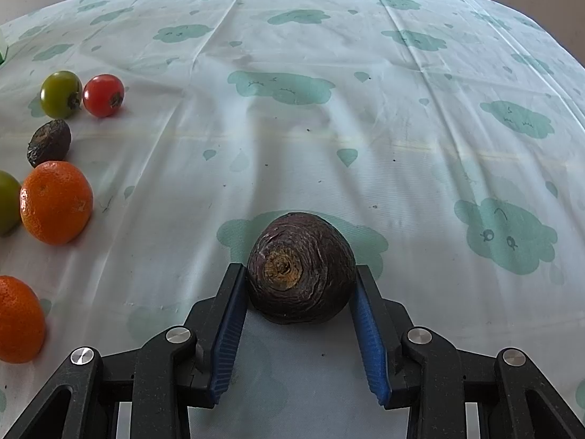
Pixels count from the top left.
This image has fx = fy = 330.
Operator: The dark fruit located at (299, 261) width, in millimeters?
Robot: Best guess: 38 millimeters.
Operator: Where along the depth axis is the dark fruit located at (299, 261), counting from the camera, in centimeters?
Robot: Somewhere near 10.6 centimeters.
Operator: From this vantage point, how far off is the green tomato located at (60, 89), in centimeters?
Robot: Roughly 18.3 centimeters from the viewpoint.
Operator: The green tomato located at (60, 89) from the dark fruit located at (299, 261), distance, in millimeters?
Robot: The distance is about 211 millimeters.
